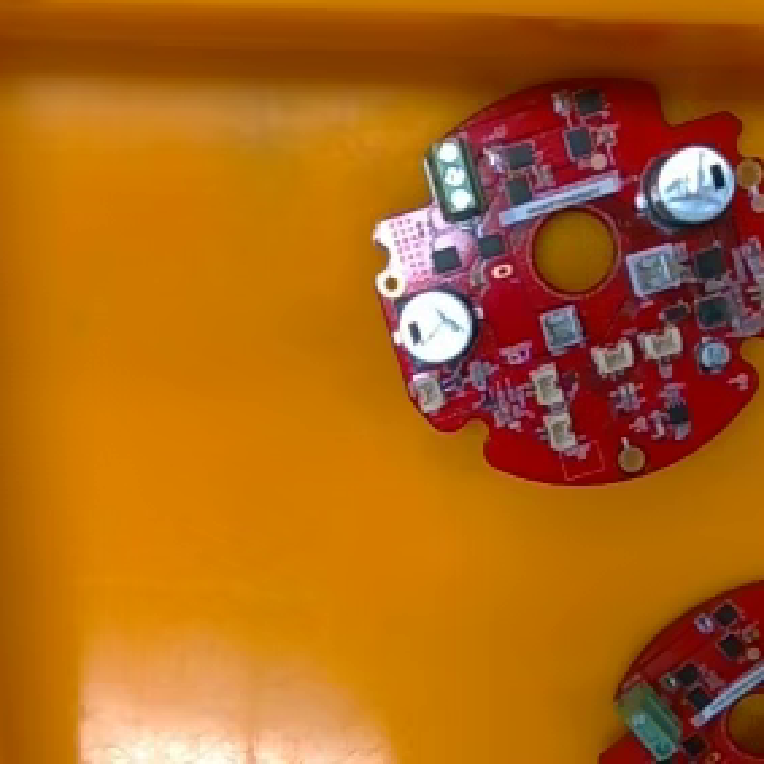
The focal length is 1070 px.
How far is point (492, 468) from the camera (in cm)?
26.8
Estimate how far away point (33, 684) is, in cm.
29.3
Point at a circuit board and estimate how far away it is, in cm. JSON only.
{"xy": [697, 244], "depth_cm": 23.8}
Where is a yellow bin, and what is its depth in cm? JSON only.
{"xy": [125, 525], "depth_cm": 27.5}
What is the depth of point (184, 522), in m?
0.28
